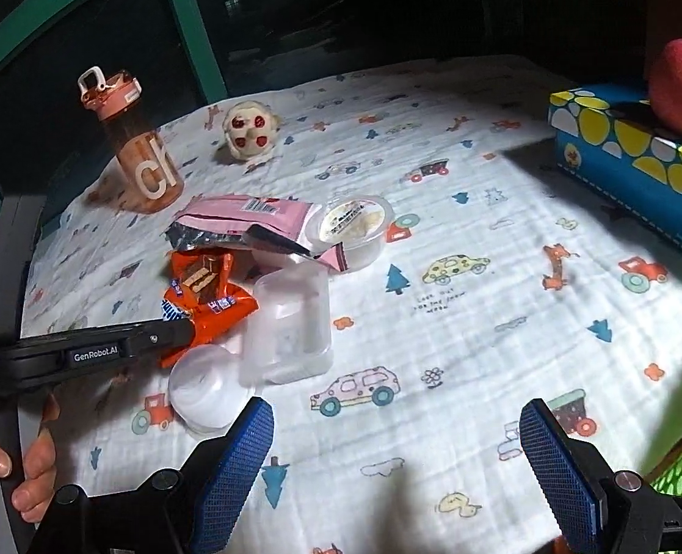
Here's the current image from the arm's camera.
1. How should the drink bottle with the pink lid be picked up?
Grip it around its body
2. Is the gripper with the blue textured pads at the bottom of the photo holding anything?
No, its two jaws are open with nothing between them.
3. Guess how far the white cartoon-print cloth at 455,288 is from the lens. Use centimetres.
25.4
4. From the camera, how far is the point at 525,394, in centimetres?
18.0
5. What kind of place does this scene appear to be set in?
A cloth-covered tabletop against a dark background
